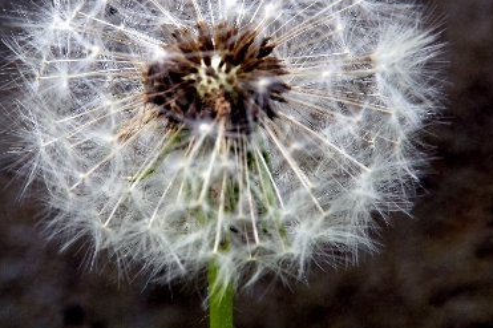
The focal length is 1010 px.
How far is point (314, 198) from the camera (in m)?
0.102
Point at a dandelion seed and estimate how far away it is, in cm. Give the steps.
Pixel: (223, 88)
Edges: (16, 80), (435, 100)
Size in the image = sqrt((435 - 16)^2 + (100 - 80)^2) = 419 px
True size ≈ 4.4 cm
Depth = focal length * true size / size in the image = 1010 * 4.4 / 419 = 10.6 cm
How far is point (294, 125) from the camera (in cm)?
10.5
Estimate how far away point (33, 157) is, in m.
0.109
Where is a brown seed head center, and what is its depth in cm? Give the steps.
Pixel: (217, 77)
Edges: (144, 80), (286, 73)
Size in the image = sqrt((286 - 144)^2 + (80 - 73)^2) = 142 px
True size ≈ 1.4 cm
Depth = focal length * true size / size in the image = 1010 * 1.4 / 142 = 10.0 cm
